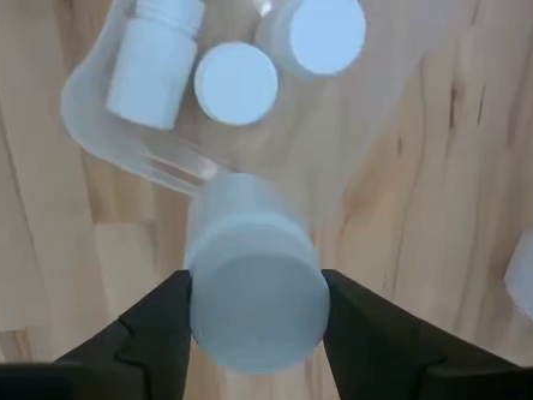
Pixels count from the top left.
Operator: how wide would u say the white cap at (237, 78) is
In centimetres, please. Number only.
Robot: 3.8
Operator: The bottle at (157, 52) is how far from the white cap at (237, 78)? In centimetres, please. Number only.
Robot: 5.1
